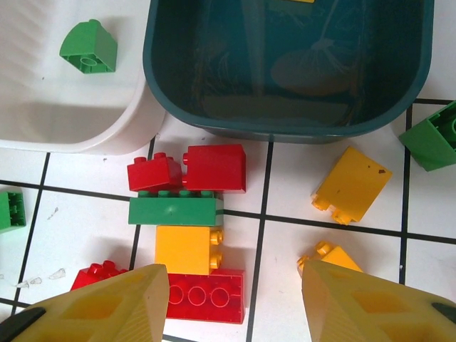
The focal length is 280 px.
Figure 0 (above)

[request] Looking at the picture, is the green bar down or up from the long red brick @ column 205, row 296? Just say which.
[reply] Up.
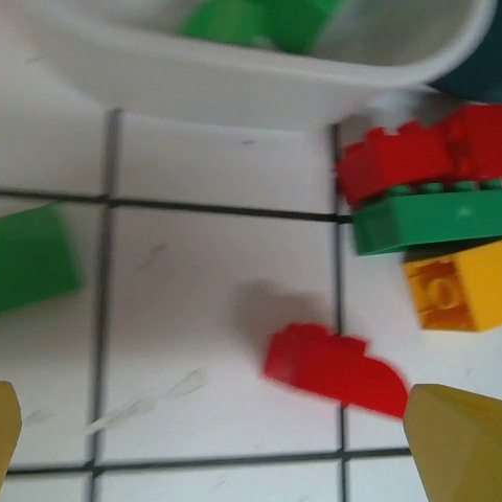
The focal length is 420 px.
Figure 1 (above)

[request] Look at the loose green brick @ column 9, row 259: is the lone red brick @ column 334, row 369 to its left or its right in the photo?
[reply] Right.
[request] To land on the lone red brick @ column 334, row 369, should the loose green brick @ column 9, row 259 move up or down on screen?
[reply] Down.
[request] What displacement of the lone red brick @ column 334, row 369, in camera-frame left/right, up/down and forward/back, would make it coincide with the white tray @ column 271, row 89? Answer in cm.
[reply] Left 2.3 cm; up 9.3 cm; back 0.7 cm.
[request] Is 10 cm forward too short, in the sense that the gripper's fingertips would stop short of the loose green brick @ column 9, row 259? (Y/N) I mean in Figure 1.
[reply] N.
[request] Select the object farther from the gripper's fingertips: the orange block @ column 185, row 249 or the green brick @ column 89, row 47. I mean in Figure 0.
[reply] The green brick.
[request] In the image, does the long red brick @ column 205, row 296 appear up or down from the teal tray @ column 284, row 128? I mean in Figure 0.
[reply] Down.
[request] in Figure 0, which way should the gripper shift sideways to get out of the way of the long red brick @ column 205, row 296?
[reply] Right.
